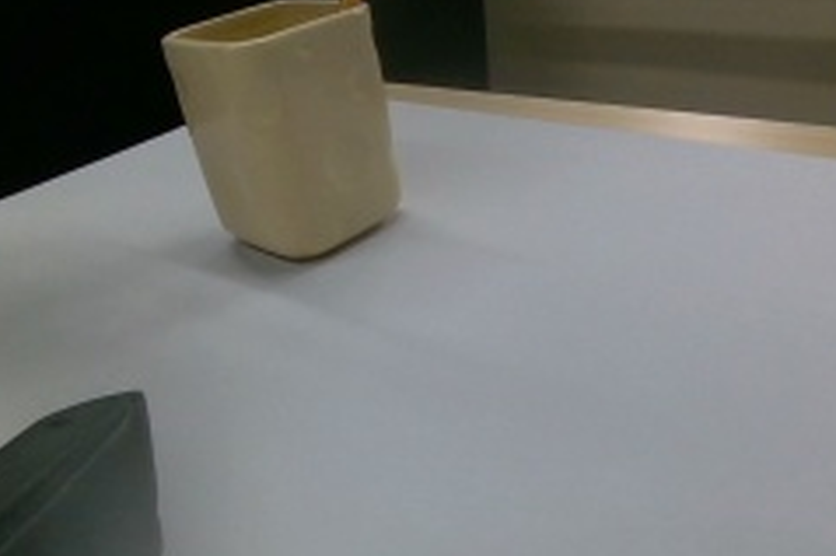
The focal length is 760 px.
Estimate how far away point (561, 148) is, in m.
0.467
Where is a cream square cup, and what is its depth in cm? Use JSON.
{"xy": [278, 71], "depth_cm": 33.4}
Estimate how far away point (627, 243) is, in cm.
35.8
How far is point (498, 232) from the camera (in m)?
0.388
